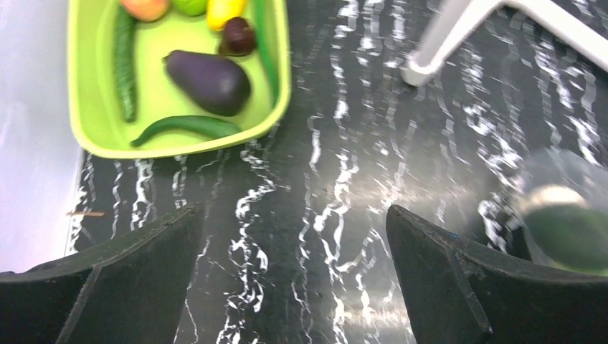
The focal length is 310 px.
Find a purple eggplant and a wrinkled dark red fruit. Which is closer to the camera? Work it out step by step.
Purple eggplant: pixel (211, 79), depth: about 38.5 cm
Wrinkled dark red fruit: pixel (237, 46), depth: about 43.1 cm
Depths: 38.5 < 43.1
Closer to the camera: purple eggplant
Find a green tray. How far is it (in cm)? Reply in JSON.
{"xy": [104, 135], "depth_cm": 40.9}
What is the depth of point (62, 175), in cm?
45.0
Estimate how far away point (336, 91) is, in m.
0.444
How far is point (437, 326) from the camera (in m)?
0.096
